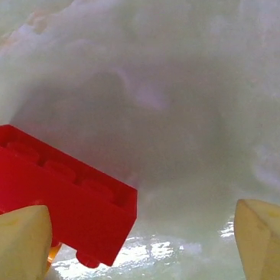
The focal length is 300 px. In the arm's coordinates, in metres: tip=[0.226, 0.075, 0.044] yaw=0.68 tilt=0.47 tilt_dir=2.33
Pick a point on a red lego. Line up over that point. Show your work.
Red lego: pixel (43, 187)
Going straight down, the gripper lands at: (145, 189)
Gap right in the picture: about -0.033 m
Gap up in the picture: about 0.009 m
Picture right, in the arm's axes = (cos(yaw), sin(yaw)) = (cos(0.68), sin(0.68)) = (0.778, 0.629)
Picture up, in the arm's axes = (-sin(yaw), cos(yaw)) = (-0.629, 0.778)
Move = gap right * picture right + gap up * picture up = -0.033 * (0.778, 0.629) + 0.009 * (-0.629, 0.778) = (-0.031, -0.014) m
New position = tip + move = (0.226, 0.075) + (-0.031, -0.014) = (0.195, 0.061) m
Distance to move = sqrt((-0.031)^2 + (-0.014)^2) = 0.034 m
Lined up already (within 0.02 m)? 0.034 >= 0.02, so no
